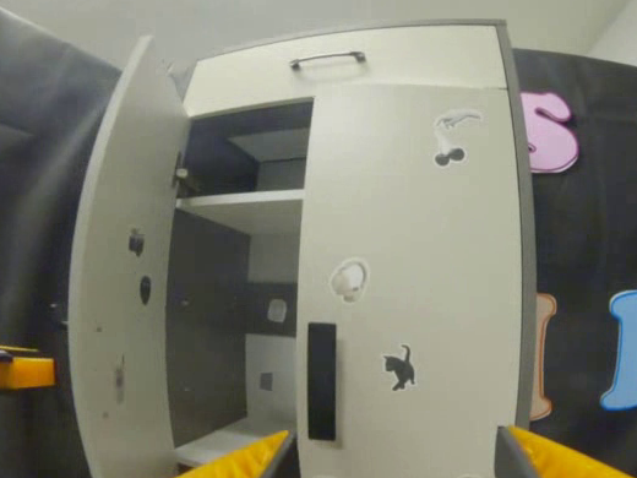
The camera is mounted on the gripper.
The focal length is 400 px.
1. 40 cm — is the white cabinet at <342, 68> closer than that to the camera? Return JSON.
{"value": false}
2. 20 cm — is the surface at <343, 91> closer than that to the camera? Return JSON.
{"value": false}
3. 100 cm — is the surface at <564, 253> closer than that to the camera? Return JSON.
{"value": true}
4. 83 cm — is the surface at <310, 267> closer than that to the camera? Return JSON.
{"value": true}
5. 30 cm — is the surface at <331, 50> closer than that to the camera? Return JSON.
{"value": false}
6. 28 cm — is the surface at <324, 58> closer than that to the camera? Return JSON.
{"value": false}
